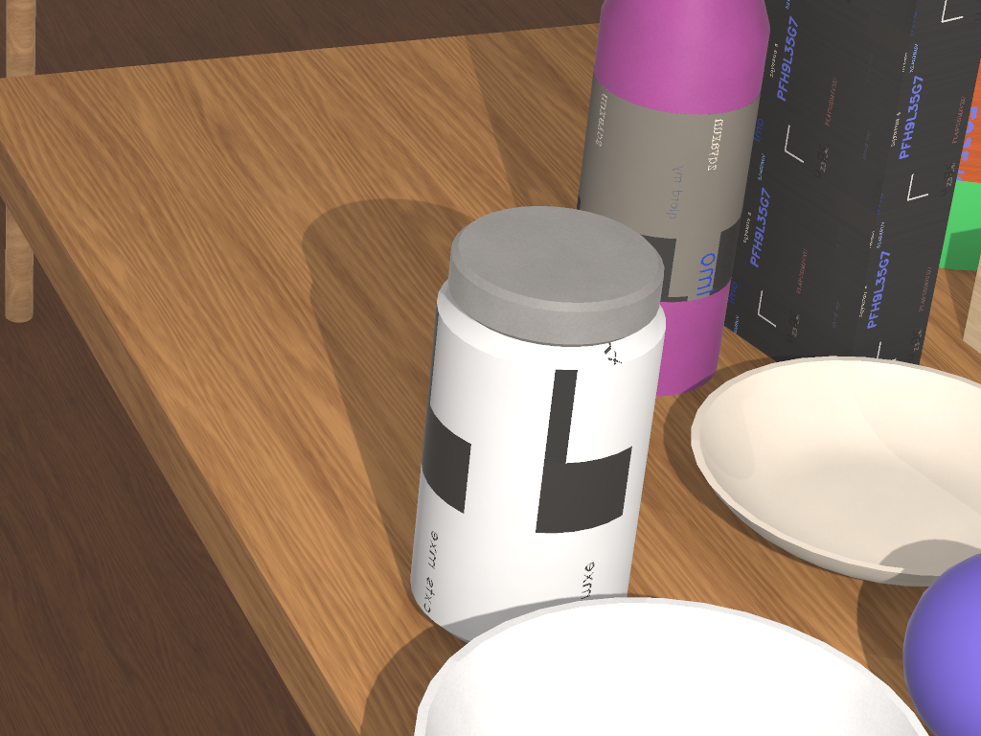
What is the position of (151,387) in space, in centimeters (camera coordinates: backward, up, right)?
(-98.8, -0.7, -12.2)

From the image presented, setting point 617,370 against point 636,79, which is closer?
point 617,370

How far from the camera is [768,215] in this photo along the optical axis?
1.025 metres

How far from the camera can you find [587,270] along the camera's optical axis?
81.9cm

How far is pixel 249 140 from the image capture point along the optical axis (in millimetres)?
1163

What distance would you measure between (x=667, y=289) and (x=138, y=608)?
149.3cm

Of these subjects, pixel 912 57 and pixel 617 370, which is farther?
pixel 912 57

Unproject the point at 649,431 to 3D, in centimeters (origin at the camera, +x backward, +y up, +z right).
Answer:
(-84.7, -2.0, 4.9)

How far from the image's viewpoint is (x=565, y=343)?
80.6 cm

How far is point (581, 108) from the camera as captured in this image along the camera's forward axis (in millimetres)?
1221

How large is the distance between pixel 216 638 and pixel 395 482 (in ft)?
4.819

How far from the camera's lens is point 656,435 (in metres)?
0.989

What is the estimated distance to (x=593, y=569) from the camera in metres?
0.851

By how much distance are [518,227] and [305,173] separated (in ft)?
1.040

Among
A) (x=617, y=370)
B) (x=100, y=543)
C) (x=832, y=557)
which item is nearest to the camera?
(x=617, y=370)

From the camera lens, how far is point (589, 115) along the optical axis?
3.226 feet

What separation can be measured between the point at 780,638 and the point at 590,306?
0.117m

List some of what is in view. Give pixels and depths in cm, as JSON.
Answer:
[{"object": "jar", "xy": [536, 416], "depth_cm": 81.5}]
